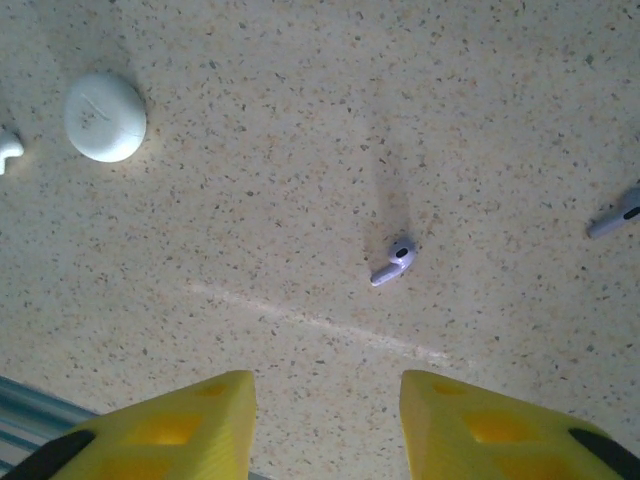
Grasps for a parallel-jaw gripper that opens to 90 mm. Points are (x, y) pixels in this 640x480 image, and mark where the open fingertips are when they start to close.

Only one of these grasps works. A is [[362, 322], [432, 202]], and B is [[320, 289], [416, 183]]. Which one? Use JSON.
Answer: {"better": "A", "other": "misses"}

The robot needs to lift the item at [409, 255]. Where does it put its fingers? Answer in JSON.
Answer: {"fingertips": [[365, 238], [433, 274]]}

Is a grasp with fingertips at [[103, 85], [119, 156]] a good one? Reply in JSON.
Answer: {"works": false, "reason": "too_narrow"}

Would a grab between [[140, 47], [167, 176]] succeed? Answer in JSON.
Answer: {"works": false, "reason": "slips"}

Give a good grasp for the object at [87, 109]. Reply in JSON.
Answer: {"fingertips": [[113, 178], [115, 55]]}

